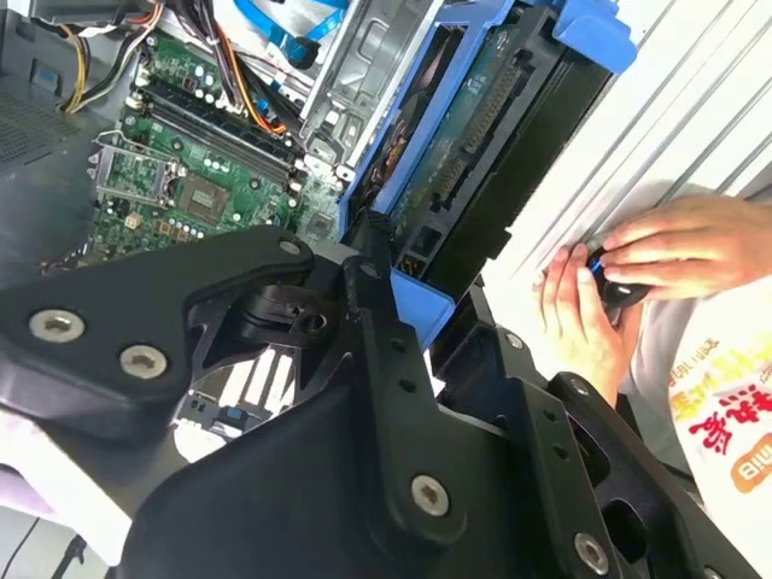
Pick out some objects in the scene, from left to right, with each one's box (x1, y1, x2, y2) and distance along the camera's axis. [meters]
- green motherboard: [80, 35, 339, 265], 0.444 m
- blue drive bracket: [391, 270, 455, 350], 0.125 m
- blue drive bracket: [522, 0, 637, 75], 0.097 m

